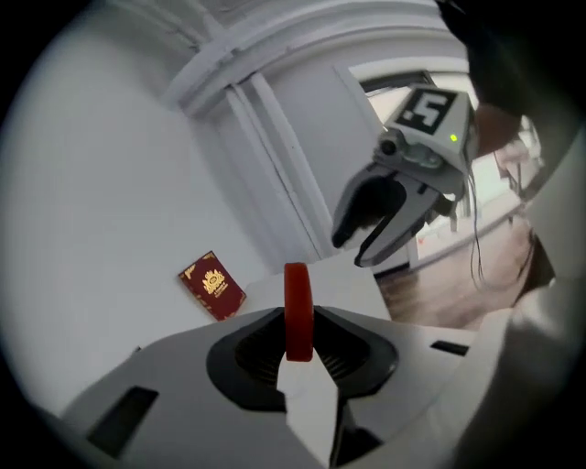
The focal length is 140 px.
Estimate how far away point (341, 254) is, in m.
0.56
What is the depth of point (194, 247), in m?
0.53
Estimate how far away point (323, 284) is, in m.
0.45
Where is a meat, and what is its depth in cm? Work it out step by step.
Pixel: (298, 307)
Endpoints: (284, 312), (313, 311)
Apparent size = sqrt((313 - 284)^2 + (312 - 311)^2) = 29 px
Physical size ≈ 2.0 cm
Distance from the camera = focal length * physical size / apparent size = 140 * 2.0 / 29 = 9.7 cm
